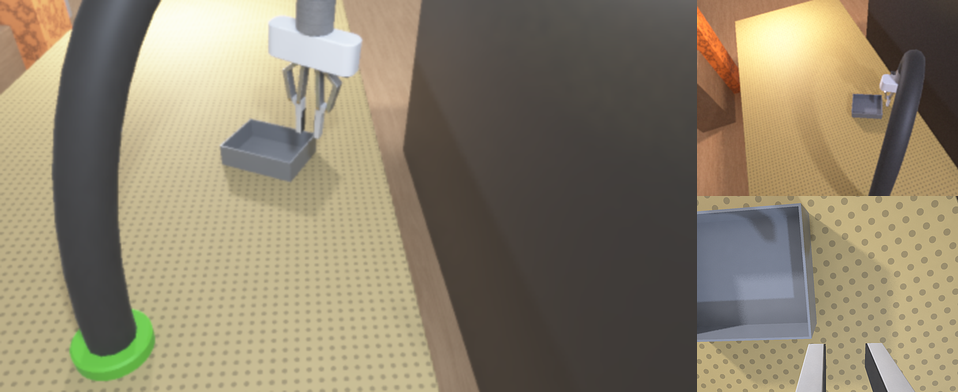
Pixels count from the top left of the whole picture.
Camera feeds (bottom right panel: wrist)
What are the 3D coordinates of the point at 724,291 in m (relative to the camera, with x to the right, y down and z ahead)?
(-0.108, -0.003, 0.212)

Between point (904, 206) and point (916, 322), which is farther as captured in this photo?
point (916, 322)

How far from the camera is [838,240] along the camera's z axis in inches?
7.74

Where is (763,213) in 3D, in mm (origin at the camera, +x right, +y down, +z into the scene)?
(-55, -69, 173)

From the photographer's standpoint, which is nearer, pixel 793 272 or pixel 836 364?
pixel 793 272

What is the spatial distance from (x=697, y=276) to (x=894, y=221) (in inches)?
8.13

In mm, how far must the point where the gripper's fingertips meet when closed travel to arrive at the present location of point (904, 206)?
149

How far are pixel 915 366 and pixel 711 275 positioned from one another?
0.236 m

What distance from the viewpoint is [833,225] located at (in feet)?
0.637

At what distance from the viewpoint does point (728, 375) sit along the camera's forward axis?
0.235 metres

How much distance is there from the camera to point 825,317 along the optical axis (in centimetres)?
21.3

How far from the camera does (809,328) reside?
0.175 m

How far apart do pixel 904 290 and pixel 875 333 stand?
2.09 inches

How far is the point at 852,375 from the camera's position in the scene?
0.225m

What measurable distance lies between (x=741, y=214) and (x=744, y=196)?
35 mm

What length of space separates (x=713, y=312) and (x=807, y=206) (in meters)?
0.148

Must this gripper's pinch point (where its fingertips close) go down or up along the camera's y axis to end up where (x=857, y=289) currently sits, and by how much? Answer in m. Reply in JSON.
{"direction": "up", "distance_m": 0.039}

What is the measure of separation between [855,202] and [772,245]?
3.50 inches

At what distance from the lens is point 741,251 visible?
20.2 centimetres

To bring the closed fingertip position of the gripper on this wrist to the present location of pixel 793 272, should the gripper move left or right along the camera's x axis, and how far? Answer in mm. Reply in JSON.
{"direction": "left", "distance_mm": 44}

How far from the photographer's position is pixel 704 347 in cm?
23.0

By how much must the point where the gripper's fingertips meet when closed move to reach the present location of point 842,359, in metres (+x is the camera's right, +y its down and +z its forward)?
(0.006, 0.037, 0.107)

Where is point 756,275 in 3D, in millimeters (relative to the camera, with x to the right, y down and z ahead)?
(-73, -19, 206)

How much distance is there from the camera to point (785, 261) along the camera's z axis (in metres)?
0.201
